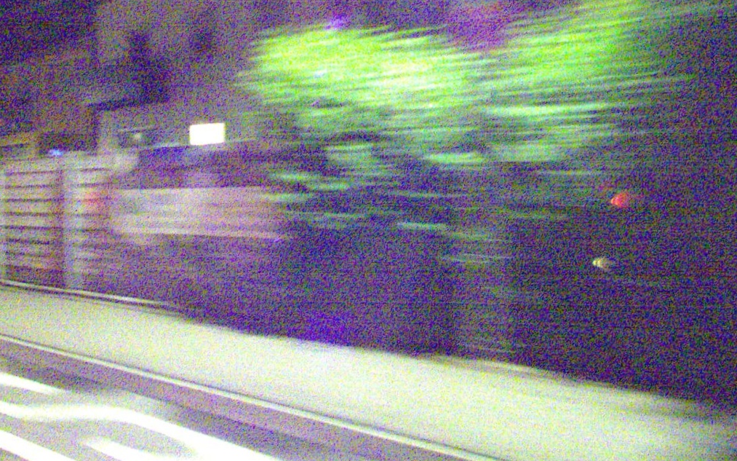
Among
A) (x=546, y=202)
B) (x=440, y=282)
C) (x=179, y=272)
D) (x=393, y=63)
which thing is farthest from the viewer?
(x=179, y=272)

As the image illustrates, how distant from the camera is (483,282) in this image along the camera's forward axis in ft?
20.0

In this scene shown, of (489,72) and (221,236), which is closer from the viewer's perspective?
(489,72)

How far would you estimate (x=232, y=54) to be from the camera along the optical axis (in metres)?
18.5

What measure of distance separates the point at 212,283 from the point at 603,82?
4582 mm

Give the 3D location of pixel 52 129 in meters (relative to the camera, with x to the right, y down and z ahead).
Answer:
(-11.34, -3.51, 24.75)

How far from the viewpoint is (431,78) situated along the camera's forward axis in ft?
21.6

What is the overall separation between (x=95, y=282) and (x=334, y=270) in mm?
4246

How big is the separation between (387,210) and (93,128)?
18.2m

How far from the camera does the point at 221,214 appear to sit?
7894 mm

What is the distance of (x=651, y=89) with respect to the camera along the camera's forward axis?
5852 millimetres

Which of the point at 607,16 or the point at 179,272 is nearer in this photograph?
the point at 607,16

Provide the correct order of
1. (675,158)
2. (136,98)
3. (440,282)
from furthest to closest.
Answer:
(136,98), (440,282), (675,158)

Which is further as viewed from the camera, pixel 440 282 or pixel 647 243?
pixel 440 282

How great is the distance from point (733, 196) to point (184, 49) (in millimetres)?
17033

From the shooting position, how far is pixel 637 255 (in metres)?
5.40

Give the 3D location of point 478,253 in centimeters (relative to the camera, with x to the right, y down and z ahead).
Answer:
(87, 17, 608)

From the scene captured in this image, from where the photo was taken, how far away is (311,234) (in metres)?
7.08

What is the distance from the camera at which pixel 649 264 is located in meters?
5.40

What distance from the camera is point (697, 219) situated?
5.26m

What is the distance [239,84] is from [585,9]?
8786 millimetres

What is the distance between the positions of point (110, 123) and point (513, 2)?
1849cm

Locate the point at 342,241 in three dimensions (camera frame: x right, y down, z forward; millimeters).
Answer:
(-264, 95, 6945)
